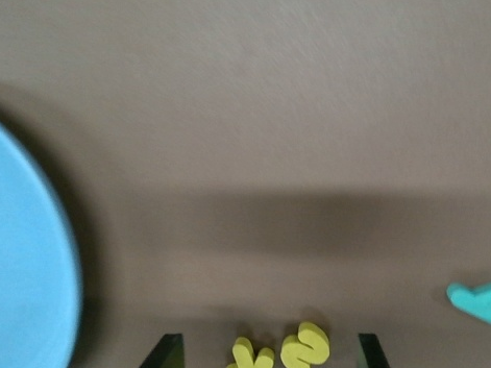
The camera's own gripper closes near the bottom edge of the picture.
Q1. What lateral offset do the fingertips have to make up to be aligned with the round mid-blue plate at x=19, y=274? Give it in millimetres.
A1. Left 128 mm

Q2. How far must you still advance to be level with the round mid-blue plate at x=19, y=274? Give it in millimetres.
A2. Approximately 38 mm

